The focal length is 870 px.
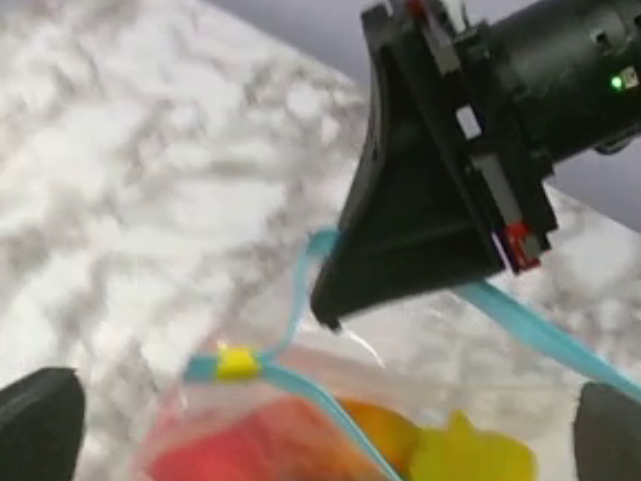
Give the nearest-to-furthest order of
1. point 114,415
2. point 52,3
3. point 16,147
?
point 114,415
point 16,147
point 52,3

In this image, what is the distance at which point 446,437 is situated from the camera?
0.411m

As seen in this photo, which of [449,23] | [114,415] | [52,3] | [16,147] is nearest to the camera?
[449,23]

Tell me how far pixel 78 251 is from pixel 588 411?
0.547m

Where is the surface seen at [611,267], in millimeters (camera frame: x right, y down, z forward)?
(256, 24, 755)

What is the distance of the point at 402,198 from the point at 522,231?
0.151 feet

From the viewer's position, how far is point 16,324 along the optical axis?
0.578 meters

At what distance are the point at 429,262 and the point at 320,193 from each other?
0.416 m

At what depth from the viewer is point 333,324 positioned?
352 mm

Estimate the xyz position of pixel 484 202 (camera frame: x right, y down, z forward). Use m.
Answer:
(0.057, -0.013, 0.303)

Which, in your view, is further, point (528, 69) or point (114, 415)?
point (114, 415)

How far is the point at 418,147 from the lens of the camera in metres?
0.312

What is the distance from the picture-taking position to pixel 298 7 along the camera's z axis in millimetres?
924

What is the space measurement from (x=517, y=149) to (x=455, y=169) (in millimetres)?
24

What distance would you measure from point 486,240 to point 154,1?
2.271ft

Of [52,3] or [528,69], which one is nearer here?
[528,69]

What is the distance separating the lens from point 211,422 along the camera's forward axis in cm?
38.8

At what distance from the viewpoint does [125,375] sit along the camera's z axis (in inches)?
22.22

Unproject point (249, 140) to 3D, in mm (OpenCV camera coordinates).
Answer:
(-62, -87, 780)

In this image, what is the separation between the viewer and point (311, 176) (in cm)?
76.0

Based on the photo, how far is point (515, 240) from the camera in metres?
0.308

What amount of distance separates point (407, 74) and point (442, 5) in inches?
0.98
